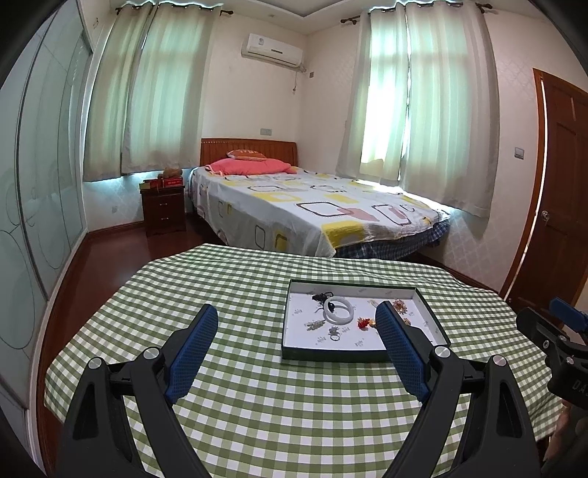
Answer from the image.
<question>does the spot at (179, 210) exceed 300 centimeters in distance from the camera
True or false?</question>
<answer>false</answer>
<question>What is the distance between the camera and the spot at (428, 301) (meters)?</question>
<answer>0.524 meters</answer>
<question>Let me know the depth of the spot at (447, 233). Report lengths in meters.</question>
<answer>1.636 meters</answer>
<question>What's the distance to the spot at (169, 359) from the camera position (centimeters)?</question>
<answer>6.9 centimeters</answer>
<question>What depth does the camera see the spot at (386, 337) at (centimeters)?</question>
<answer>9.8 centimeters</answer>
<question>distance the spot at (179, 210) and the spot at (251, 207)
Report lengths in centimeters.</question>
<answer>128.8 centimeters</answer>
